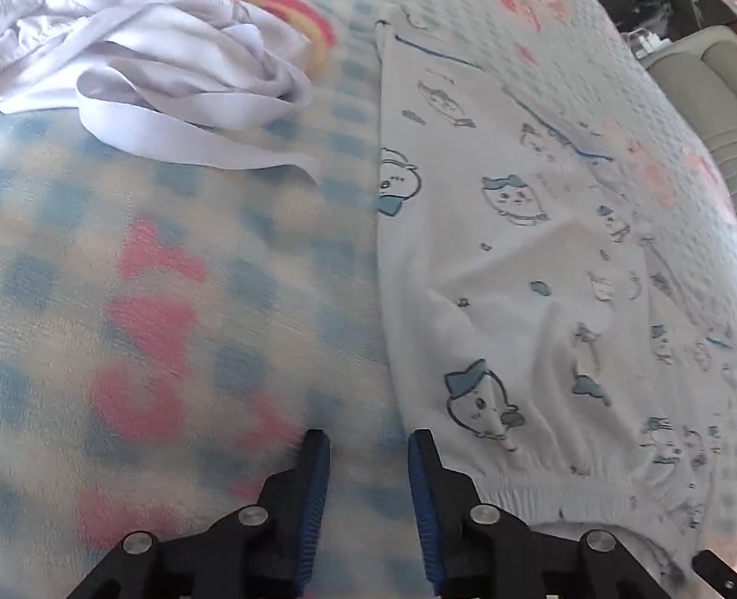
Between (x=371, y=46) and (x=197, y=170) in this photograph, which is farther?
(x=371, y=46)

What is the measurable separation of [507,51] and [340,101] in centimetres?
29.3

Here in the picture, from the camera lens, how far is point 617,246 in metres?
0.26

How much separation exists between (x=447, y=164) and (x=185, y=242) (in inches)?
5.32

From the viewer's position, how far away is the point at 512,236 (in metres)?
0.18

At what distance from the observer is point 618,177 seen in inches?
14.01

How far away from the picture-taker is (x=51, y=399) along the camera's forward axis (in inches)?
2.64

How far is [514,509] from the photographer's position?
0.395ft

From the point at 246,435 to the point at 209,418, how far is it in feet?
0.04

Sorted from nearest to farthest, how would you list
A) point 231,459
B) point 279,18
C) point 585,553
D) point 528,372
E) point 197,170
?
point 585,553 < point 231,459 < point 197,170 < point 528,372 < point 279,18

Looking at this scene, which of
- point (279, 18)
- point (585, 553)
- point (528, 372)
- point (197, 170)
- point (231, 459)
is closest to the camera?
point (585, 553)

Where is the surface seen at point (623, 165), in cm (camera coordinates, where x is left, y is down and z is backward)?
(-31.4, -17.5, -39.0)

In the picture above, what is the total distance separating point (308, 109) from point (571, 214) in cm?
17.9

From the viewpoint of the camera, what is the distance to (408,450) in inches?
4.70

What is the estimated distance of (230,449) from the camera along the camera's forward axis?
9.1 cm

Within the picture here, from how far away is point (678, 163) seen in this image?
1.689 feet

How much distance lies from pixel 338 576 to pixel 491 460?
0.218 ft

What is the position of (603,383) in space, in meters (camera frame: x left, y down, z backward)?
(-0.121, 0.040, -0.171)

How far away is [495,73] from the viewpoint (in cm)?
29.6

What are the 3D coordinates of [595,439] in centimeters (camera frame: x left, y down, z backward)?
(-10.7, 6.3, -15.1)

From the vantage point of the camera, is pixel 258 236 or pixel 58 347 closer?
pixel 58 347

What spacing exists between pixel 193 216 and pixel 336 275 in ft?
0.17

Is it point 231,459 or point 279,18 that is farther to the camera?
point 279,18
